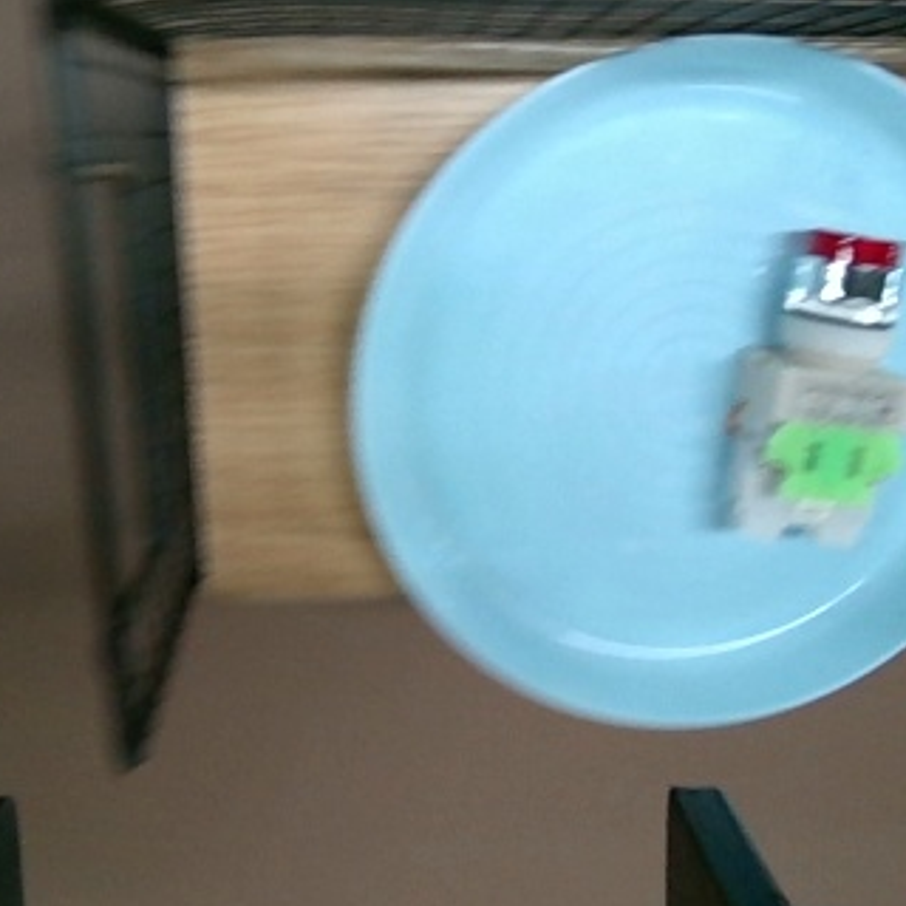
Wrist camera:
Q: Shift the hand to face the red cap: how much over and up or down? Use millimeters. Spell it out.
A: one hundred nineteen millimetres to the right / ninety-two millimetres up
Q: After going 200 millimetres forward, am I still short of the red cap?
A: no
